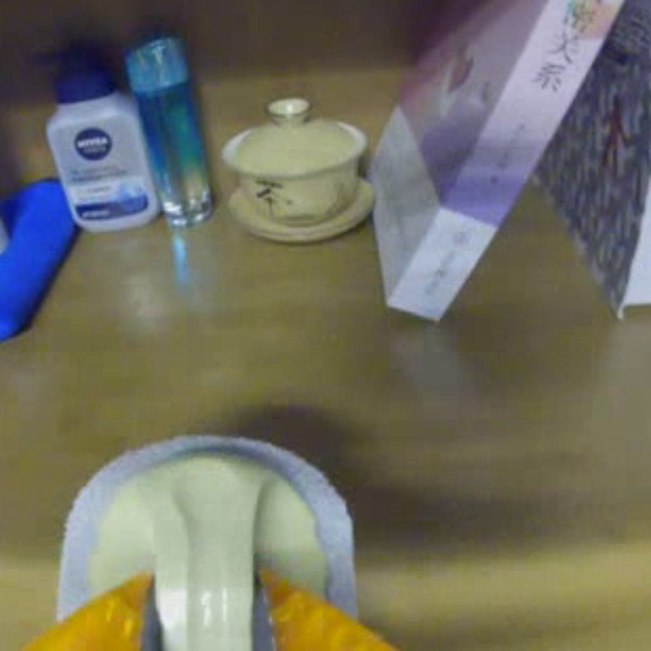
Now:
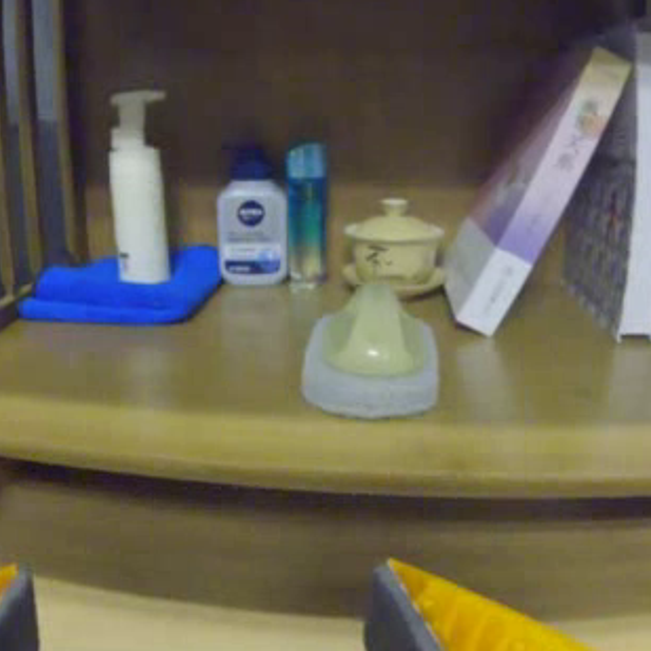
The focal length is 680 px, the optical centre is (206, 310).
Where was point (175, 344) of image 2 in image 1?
[7, 384]
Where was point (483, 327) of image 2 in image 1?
[429, 311]
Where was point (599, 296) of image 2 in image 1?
[592, 232]
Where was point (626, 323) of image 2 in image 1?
[633, 289]
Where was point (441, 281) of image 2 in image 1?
[366, 210]
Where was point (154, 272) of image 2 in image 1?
out of view
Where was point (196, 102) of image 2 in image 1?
out of view
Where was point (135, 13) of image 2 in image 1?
out of view
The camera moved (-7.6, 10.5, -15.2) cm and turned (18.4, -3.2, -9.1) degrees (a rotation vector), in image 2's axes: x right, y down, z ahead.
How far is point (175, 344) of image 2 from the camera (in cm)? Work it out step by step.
Match in image 1: (7, 384)
Lens distortion: too large to triangulate
Depth: about 46.2 cm
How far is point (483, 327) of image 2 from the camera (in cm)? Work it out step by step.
Match in image 1: (429, 311)
Lens distortion: too large to triangulate
Depth: about 44.9 cm
